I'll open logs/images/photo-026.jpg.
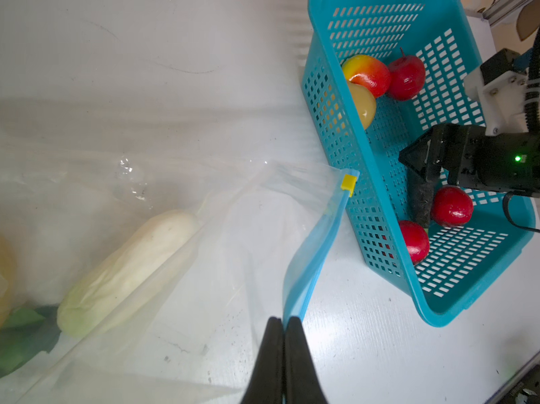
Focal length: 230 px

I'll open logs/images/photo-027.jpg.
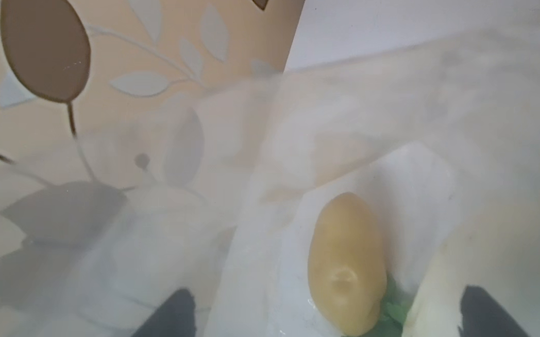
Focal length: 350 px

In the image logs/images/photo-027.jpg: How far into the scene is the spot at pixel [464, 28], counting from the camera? It's roughly 258 mm from the lens.
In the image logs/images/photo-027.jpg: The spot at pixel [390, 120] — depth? Maybe 309 mm.
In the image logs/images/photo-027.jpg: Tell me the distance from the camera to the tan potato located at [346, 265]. Looks like 247 mm.
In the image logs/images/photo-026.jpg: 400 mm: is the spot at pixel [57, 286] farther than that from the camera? No.
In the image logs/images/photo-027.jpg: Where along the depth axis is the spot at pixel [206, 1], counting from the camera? Around 522 mm.
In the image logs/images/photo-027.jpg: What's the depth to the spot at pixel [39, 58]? About 449 mm from the camera.
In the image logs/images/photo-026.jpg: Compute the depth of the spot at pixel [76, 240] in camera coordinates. That's 224 mm.
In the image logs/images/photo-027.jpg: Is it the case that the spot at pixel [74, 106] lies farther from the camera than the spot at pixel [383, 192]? Yes.
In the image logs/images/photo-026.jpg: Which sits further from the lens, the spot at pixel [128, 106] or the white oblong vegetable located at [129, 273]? Looks like the spot at pixel [128, 106].
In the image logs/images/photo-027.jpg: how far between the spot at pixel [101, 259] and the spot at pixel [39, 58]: It comes to 248 mm.
